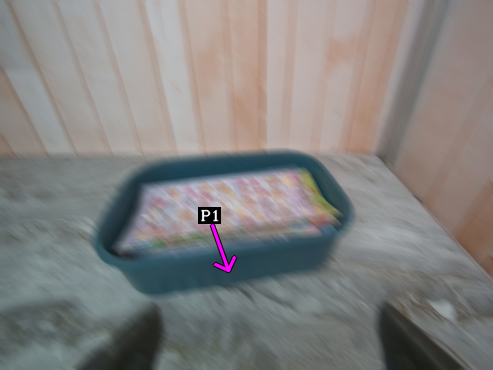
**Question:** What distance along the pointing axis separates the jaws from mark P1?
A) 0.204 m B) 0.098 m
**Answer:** B

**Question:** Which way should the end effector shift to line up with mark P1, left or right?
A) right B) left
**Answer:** B

